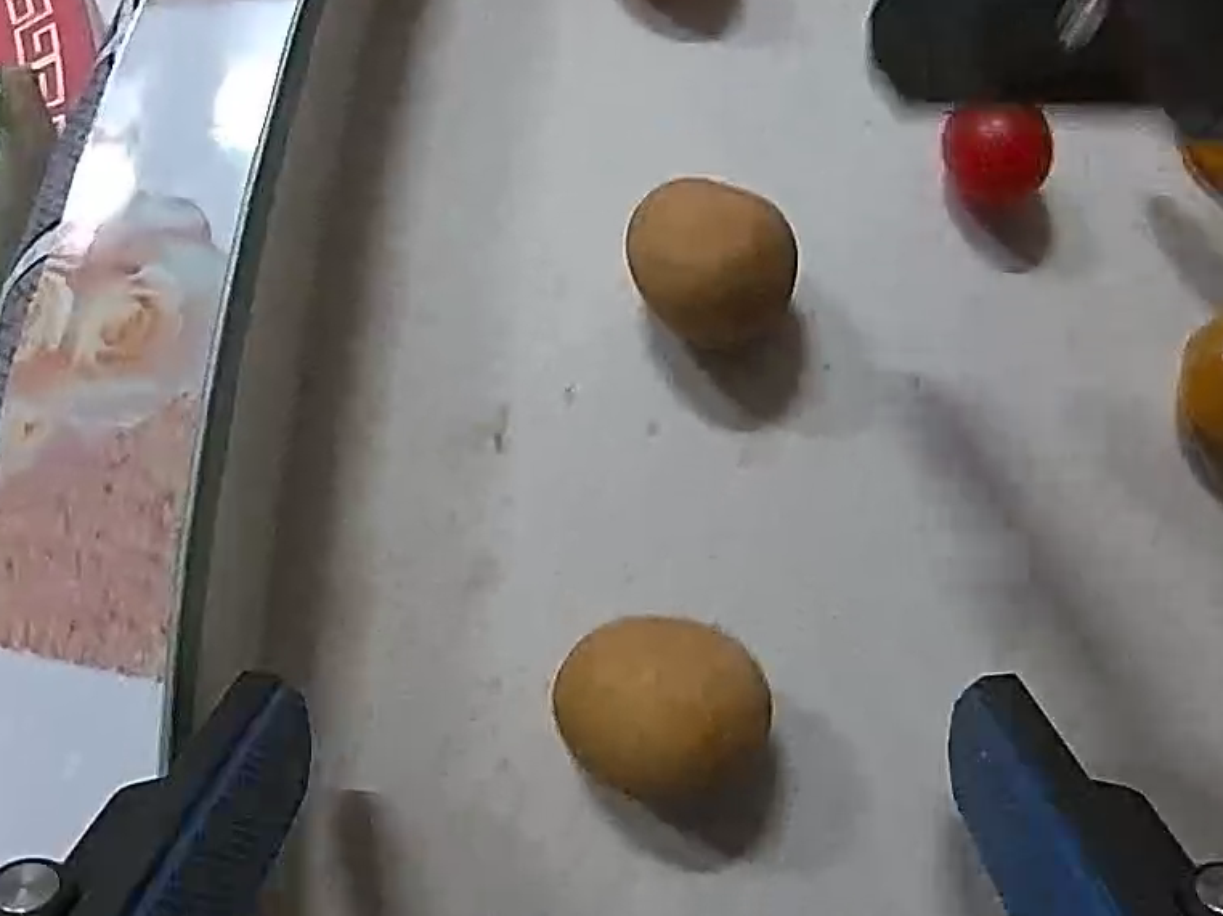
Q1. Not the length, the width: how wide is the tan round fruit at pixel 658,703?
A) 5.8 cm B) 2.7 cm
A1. B) 2.7 cm

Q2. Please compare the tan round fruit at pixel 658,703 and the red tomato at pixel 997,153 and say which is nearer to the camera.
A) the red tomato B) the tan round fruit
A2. B) the tan round fruit

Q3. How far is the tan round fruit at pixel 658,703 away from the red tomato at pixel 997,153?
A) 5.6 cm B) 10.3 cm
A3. B) 10.3 cm

